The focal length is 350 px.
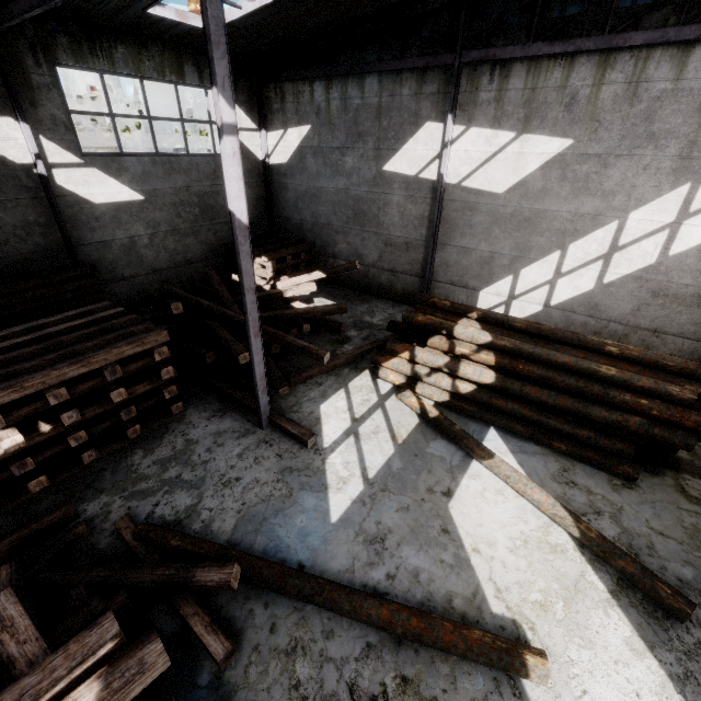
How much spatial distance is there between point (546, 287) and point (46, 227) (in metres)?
14.3

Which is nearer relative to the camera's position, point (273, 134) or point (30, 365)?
point (30, 365)

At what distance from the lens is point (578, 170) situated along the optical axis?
29.2ft

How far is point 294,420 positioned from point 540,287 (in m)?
8.21

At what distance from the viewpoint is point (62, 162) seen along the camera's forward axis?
9562mm

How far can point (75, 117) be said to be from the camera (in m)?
55.8

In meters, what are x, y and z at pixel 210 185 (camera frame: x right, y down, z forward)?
(-5.24, -6.18, 13.15)

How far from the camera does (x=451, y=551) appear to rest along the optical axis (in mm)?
5266

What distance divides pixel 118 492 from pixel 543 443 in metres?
7.96

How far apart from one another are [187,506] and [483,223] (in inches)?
416

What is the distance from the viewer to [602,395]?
6.49m

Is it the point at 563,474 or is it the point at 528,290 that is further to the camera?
the point at 528,290

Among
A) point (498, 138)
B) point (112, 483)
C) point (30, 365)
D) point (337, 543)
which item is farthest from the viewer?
point (498, 138)

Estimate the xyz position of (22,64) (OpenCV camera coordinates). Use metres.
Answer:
(-7.88, -6.88, 8.41)

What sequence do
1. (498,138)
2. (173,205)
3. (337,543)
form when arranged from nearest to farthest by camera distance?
(337,543)
(498,138)
(173,205)

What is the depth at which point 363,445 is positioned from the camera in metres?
7.10

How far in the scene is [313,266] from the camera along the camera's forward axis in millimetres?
14758

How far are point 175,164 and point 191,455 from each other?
402 inches

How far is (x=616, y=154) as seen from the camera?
27.5ft

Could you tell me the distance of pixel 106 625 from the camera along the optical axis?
2812mm

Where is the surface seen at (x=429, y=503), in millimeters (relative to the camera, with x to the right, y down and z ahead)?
(1353, 2604, 5973)

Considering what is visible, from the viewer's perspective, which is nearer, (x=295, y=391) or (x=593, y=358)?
(x=593, y=358)

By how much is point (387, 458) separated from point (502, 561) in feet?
8.08
